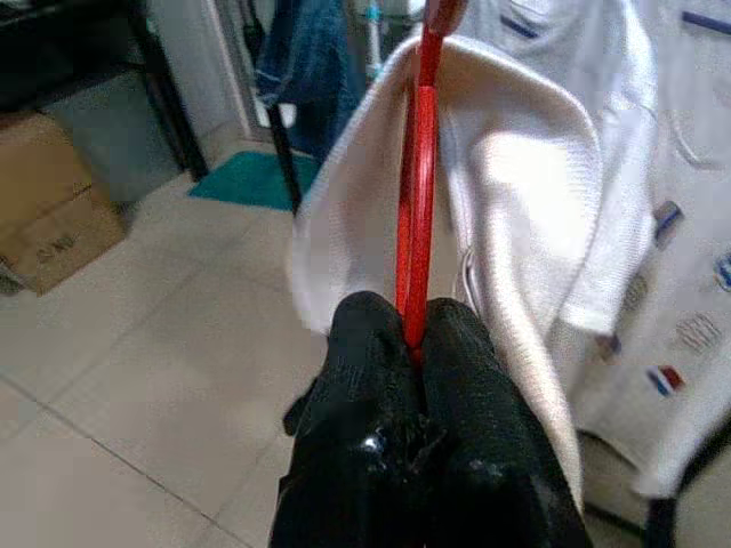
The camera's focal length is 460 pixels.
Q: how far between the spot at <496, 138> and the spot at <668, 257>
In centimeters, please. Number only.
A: 43.9
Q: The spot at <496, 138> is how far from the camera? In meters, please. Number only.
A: 0.115
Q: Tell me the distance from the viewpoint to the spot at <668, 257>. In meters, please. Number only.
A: 0.461
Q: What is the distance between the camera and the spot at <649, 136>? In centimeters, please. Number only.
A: 35.6
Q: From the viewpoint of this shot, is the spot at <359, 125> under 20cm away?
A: yes
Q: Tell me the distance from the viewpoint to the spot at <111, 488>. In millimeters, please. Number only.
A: 912
